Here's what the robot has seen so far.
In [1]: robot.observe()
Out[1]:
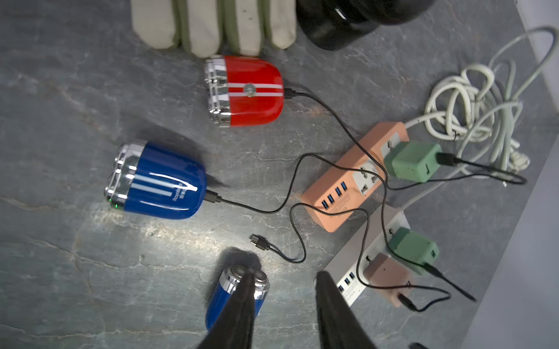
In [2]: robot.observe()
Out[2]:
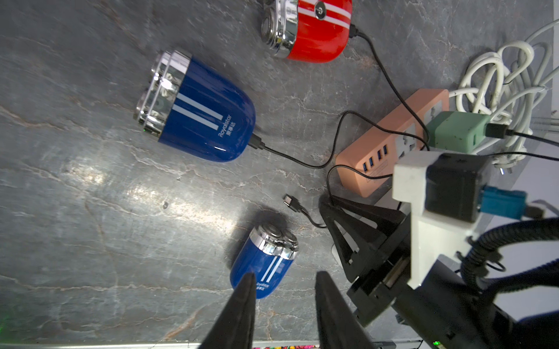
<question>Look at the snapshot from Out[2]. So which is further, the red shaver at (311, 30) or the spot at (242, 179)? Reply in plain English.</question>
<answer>I think the spot at (242, 179).</answer>
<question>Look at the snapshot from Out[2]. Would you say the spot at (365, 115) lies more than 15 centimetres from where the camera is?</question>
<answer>Yes.</answer>
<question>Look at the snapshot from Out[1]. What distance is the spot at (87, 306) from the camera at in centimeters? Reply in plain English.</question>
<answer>18.1 centimetres from the camera.</answer>
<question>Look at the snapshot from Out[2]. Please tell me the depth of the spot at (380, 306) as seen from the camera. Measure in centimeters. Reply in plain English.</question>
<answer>Around 15.4 centimetres.</answer>
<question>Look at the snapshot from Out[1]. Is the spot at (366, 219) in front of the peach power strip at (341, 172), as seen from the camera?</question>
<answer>No.</answer>
